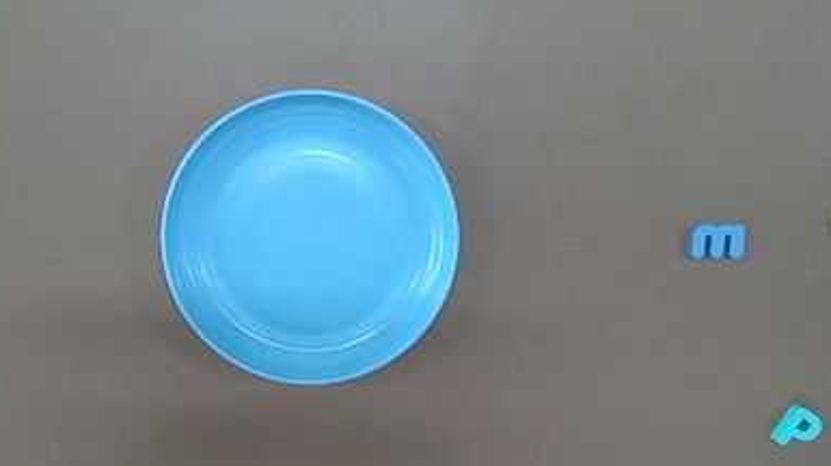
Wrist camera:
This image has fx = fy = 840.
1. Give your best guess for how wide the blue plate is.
~19.5 cm.
